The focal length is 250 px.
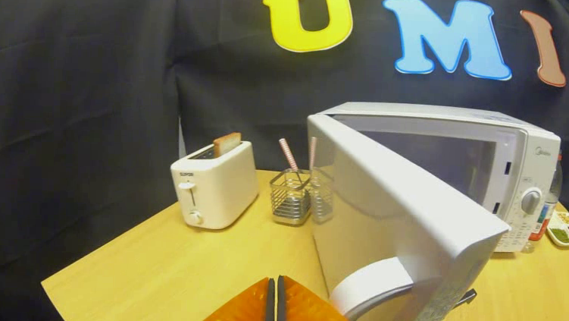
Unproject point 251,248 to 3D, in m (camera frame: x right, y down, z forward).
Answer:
(-0.061, 0.188, 0.435)

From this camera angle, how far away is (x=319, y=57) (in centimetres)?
72.3

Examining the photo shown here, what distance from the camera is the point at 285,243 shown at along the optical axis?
44.3 cm

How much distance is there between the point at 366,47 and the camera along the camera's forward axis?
64.8cm

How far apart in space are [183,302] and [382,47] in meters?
0.839

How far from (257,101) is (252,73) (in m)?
0.117

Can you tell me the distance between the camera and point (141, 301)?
0.283 meters

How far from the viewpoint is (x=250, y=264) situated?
387 mm

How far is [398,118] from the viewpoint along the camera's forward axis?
1.079 ft

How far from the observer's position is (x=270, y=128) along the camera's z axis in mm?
863

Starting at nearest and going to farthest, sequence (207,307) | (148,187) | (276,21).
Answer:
(207,307) → (276,21) → (148,187)

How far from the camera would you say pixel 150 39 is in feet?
2.596

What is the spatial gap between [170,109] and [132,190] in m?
0.411

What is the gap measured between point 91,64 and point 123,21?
0.808 ft

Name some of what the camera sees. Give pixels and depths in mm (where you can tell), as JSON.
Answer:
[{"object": "wooden table", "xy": [167, 278], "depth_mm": 345}, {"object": "white microwave", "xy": [498, 157]}, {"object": "bottle", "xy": [548, 202]}, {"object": "white toaster", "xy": [214, 184], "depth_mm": 471}, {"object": "wire basket", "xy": [291, 196]}]

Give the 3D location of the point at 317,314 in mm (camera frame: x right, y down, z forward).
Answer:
(16, 80, 92)

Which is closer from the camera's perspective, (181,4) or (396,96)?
(396,96)

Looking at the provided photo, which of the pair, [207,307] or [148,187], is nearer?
[207,307]
